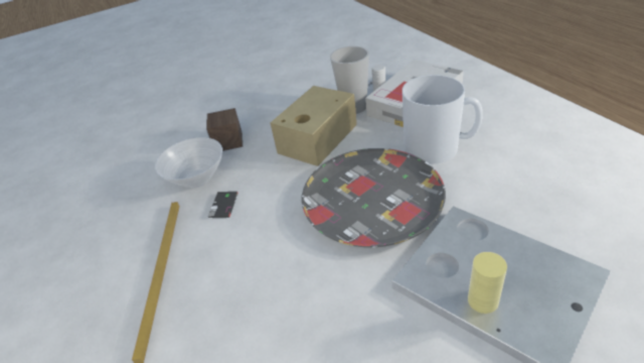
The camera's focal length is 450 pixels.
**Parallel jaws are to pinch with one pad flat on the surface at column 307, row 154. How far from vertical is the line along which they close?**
90 deg

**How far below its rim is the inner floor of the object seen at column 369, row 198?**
1.3 cm

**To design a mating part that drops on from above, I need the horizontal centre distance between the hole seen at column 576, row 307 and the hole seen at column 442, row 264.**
13.9 cm

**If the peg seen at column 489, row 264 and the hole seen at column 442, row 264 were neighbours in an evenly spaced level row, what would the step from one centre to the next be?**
6.0 cm

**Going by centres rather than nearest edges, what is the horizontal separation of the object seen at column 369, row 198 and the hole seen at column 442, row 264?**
15.2 cm

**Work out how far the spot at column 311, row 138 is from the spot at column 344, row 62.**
19.9 cm

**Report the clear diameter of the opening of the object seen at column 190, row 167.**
10.3 cm

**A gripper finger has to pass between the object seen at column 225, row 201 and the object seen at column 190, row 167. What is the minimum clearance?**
2.6 cm

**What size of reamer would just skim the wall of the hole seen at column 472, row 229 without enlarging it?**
3.7 cm

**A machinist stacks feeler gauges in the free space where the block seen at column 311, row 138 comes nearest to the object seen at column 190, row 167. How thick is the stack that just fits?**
8.3 cm

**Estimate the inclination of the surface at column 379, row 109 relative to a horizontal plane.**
90 deg

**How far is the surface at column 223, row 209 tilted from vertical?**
89 deg

